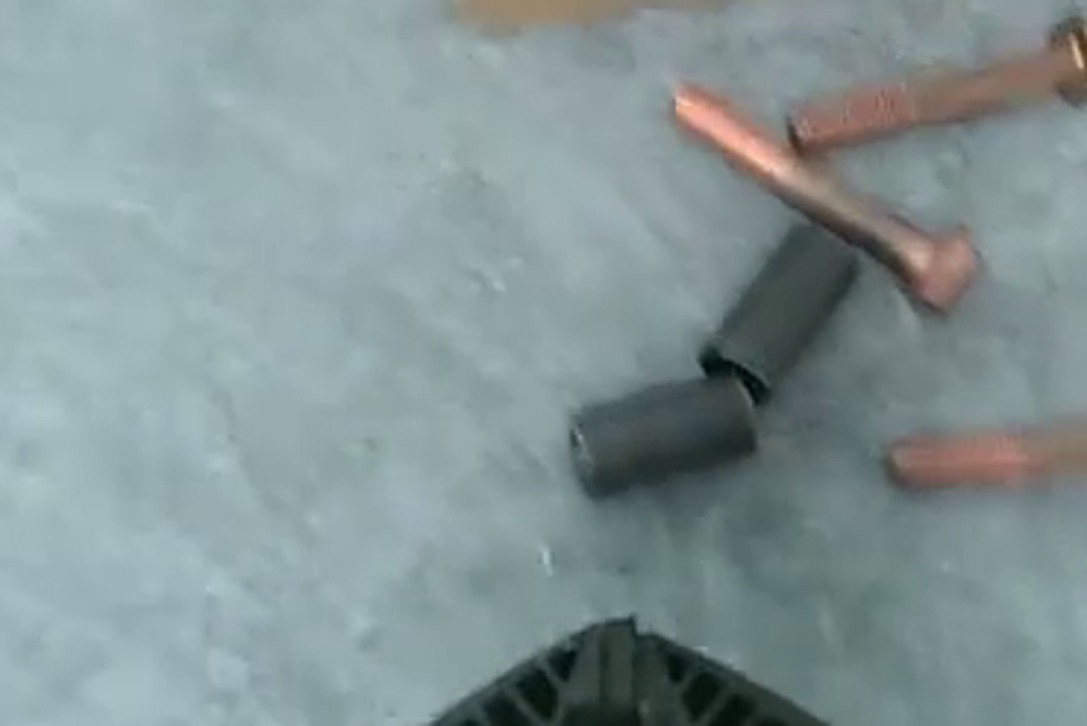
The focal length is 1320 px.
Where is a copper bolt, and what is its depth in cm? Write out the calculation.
Location: (935, 266)
Edge pixels: (701, 88), (968, 285)
Size in pixels = √((968 − 701)² + (285 − 88)²) = 332 px
Physical size ≈ 7.1 cm
Depth = focal length × physical size / size in pixels = 1320 × 7.1 / 332 = 28.2 cm
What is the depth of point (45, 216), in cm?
26.1
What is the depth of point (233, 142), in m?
0.271
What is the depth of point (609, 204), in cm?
27.6
